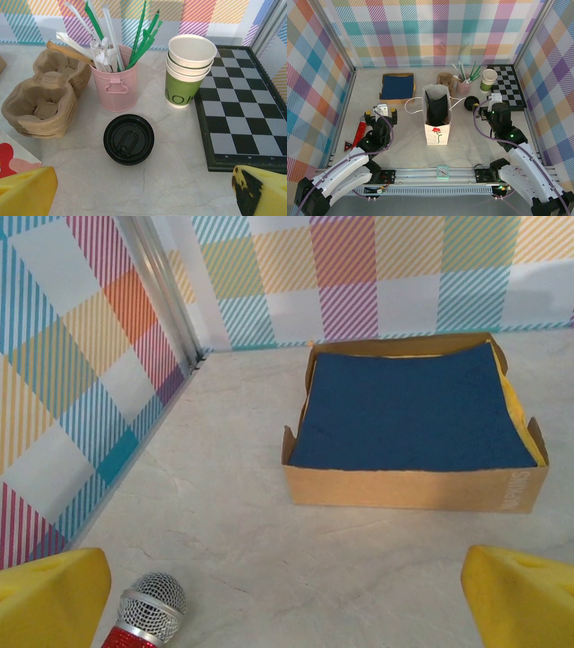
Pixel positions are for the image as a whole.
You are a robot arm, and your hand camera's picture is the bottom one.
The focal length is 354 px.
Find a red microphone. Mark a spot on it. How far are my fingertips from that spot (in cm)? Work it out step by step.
Where the fingertips would meet: at (285, 566), depth ≈ 9.3 cm
Red microphone: at (148, 622), depth ≈ 24.4 cm
Forward = object depth − fingertip depth = 24.4 − 9.3 = 15.1 cm
Right of the fingertips ≈ -9.4 cm
Down from the fingertips ≈ 9.7 cm
Straight-line distance = √(forward² + right² + down²) = √(15.1² + (-9.4)² + 9.7²) = 20.3 cm
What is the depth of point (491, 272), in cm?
47.8
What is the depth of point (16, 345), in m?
0.371
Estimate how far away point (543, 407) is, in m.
0.372
